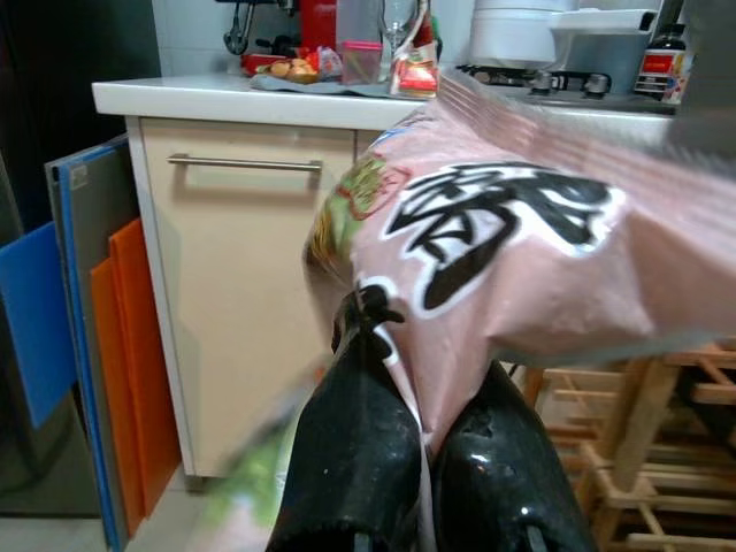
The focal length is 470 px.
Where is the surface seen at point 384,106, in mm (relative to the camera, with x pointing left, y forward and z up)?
(-26, 601, 214)

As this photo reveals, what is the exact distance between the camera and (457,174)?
8.1cm

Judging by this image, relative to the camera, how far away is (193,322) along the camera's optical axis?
75.3 cm

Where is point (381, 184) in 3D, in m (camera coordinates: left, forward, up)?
(-0.003, 0.097, 0.018)

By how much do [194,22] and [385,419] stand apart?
3.966ft

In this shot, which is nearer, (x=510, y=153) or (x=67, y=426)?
(x=510, y=153)

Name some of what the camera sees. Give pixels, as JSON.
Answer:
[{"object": "pink snack bag", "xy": [516, 252]}]

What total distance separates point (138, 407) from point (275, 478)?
834 mm

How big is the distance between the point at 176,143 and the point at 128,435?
510 millimetres

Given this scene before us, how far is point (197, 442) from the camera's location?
2.852 feet

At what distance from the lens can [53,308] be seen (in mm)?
629

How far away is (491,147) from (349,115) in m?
0.53

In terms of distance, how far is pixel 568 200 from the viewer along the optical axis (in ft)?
0.22

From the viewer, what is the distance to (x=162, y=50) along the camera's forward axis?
1070mm

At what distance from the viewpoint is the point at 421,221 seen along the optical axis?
0.07 m

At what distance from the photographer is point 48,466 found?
84.2 cm

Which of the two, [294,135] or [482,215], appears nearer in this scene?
[482,215]

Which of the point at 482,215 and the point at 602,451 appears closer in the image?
the point at 482,215
